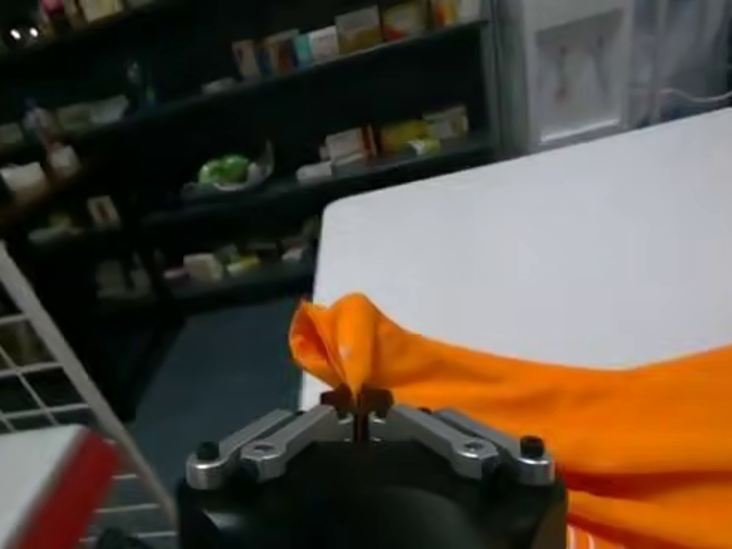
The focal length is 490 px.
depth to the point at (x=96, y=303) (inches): 83
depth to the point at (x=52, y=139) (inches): 61
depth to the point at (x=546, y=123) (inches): 62
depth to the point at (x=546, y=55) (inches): 58
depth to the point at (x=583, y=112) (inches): 62
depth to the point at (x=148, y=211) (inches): 74
